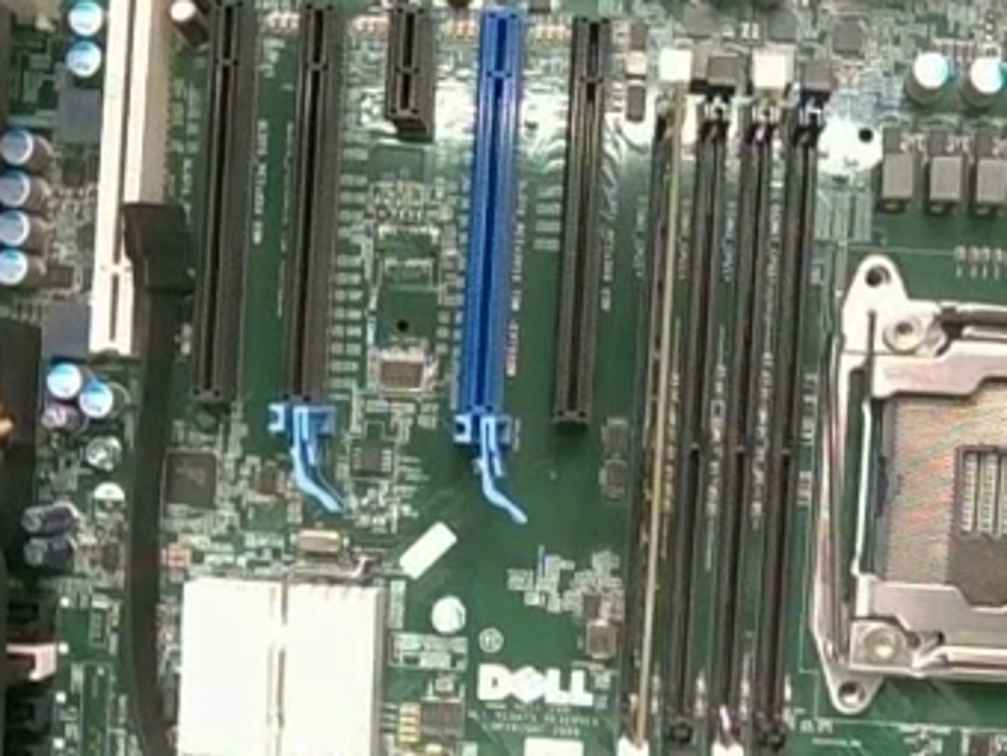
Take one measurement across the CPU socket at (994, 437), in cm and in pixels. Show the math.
True size ≈ 8.4 cm
Edges: (980, 679), (1002, 306)
Size in the image = √((1002 - 980)² + (679 - 306)²) = 374 px
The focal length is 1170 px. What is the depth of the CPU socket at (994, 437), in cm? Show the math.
Distance = focal length × true size / size in the image = 1170 × 8.4 / 374 = 26.3 cm
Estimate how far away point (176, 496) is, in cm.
27.2
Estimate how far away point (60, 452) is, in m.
0.272
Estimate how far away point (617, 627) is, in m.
0.269
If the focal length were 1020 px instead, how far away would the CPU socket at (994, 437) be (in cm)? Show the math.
Distance = focal length × true size / size in the image = 1020 × 8.4 / 374 = 22.9 cm
